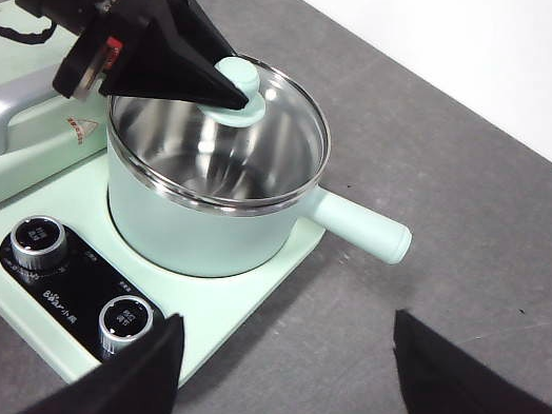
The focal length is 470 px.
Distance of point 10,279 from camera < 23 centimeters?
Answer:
Nope
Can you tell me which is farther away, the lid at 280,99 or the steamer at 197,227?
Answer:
The lid
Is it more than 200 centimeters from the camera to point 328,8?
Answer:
Nope
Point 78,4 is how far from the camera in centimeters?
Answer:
~26.0 centimeters
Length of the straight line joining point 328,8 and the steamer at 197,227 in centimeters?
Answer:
~58.4 centimeters
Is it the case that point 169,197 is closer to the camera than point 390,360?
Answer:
Yep
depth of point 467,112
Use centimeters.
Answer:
~70.8 centimeters
